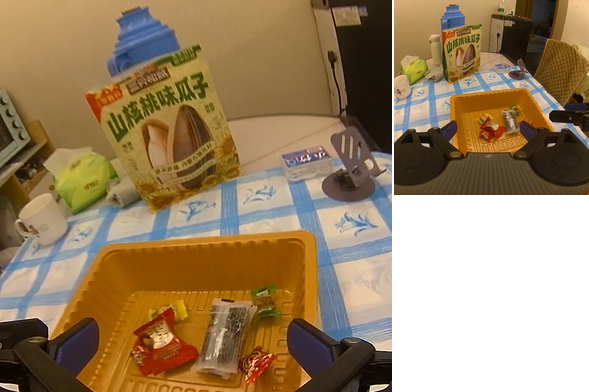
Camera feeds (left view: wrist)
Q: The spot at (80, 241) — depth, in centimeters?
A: It's 58.3 cm away.
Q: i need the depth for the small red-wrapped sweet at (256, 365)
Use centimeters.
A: The small red-wrapped sweet at (256, 365) sits about 24.7 cm away.
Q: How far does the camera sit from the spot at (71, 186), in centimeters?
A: About 66.9 cm from the camera.
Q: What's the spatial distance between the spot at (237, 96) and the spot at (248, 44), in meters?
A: It comes to 0.213 m.
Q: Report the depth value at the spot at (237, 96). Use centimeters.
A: 116.9 cm or so.
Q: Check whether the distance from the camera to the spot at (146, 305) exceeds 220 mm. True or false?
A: true
